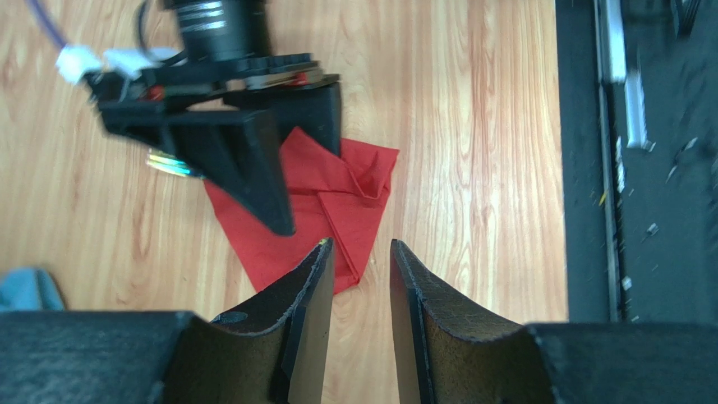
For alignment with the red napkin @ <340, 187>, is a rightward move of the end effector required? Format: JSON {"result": false}
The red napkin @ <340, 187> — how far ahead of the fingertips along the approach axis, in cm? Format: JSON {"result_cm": 12.4}
